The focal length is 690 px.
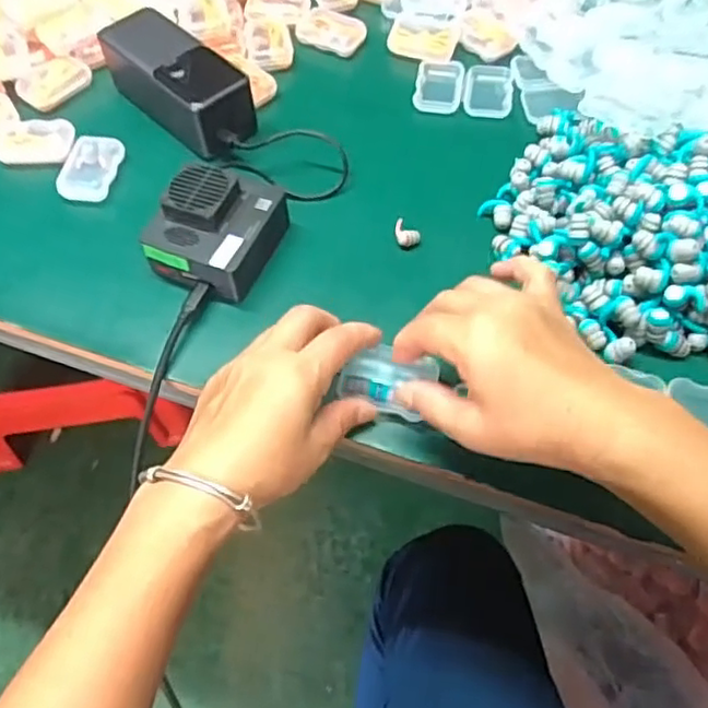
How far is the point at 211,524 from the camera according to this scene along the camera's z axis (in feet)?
1.03

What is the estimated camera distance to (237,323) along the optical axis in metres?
0.46

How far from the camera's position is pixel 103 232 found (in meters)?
0.50

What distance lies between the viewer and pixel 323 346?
0.36 m

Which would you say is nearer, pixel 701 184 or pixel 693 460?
pixel 693 460

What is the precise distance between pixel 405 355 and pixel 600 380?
10.3cm

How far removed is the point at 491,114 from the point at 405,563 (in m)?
0.39

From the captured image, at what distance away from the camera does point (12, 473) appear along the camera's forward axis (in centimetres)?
117.6

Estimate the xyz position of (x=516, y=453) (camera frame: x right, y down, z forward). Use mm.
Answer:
(75, 46, 320)

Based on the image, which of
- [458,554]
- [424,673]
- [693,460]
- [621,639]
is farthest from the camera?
[621,639]

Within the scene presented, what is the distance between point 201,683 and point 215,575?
0.16 meters

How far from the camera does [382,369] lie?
1.272ft

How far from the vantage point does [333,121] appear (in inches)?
21.71

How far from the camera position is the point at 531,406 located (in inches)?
12.33

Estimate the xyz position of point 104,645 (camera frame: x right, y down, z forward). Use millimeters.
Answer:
(-102, 119, 284)

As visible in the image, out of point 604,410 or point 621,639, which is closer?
point 604,410

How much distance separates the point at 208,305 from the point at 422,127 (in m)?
0.23

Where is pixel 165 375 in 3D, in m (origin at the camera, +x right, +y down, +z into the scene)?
(-0.117, 0.013, 0.429)

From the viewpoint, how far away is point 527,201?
18.83 inches

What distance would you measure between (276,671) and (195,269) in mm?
785

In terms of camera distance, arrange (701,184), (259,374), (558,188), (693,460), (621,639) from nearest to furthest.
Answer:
(693,460)
(259,374)
(701,184)
(558,188)
(621,639)

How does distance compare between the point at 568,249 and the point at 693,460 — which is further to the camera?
the point at 568,249

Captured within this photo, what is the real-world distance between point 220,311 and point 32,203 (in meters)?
0.19
